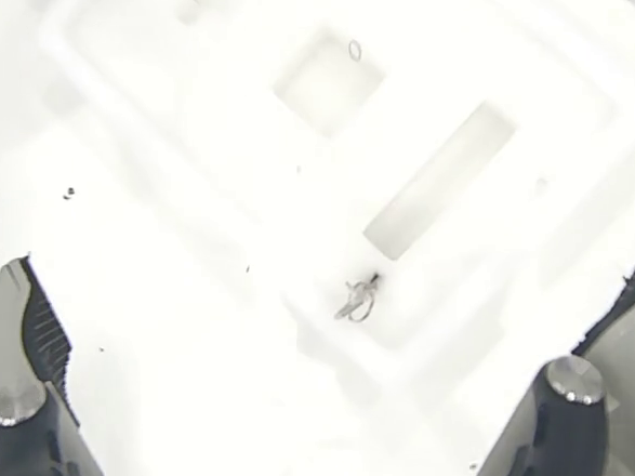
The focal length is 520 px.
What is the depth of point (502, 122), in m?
0.27
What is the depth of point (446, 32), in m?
0.28
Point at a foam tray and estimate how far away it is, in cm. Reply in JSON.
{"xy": [502, 36], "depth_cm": 27.4}
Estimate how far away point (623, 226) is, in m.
0.28
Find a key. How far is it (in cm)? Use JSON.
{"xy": [357, 300], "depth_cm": 27.7}
